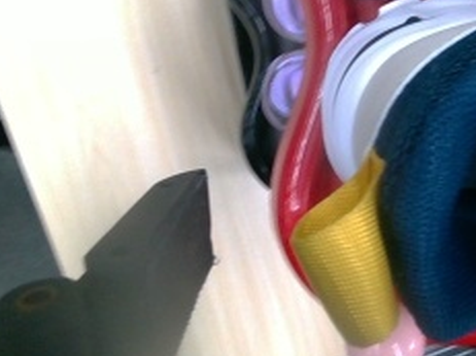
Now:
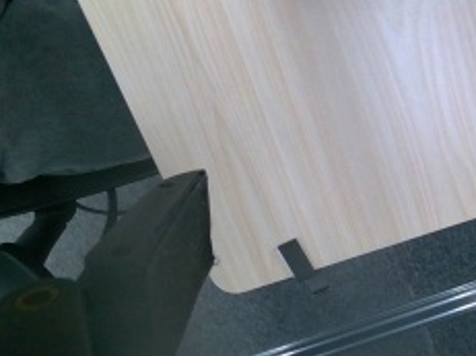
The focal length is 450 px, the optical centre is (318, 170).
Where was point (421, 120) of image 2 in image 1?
[300, 291]
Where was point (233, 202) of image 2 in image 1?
hidden
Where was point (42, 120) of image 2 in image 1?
out of view
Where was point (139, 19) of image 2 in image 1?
[83, 211]
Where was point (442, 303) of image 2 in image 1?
out of view
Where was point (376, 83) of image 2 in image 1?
[267, 264]
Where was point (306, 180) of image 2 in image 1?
[208, 333]
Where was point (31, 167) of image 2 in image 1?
out of view
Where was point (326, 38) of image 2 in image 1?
[232, 231]
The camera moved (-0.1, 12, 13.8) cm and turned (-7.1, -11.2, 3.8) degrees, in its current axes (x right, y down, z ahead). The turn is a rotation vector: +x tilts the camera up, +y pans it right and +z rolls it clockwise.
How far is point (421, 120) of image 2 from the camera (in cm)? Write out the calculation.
Same point in image 1: (300, 291)
Lens distortion: small
Corrected for the turn = (300, 291) rotated by (7.1, 11.2, -3.8) degrees = (394, 232)
Shift in y = 232 - 120 = 112 px
Pixels from centre = 232 - 170 = 62 px
Depth = (focal length · move down - pixels from centre · move ahead) / shift = (450 · 12 - 62 · 13.8) / 112 = (5400 - 855.6) / 112 = 4544.4 / 112 = 40.6 cm
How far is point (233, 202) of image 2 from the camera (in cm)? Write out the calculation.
Same point in image 1: hidden, so can't triangulate
Depth by eye ≈ 42.0 cm
